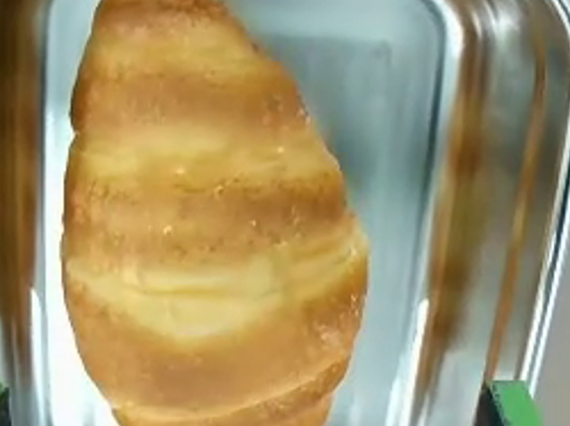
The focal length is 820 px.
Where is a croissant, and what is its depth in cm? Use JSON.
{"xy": [210, 244], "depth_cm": 16.0}
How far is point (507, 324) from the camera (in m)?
0.17
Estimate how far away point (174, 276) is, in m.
0.16
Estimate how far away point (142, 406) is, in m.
0.17
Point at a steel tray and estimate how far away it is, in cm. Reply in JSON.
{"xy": [541, 78], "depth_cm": 15.4}
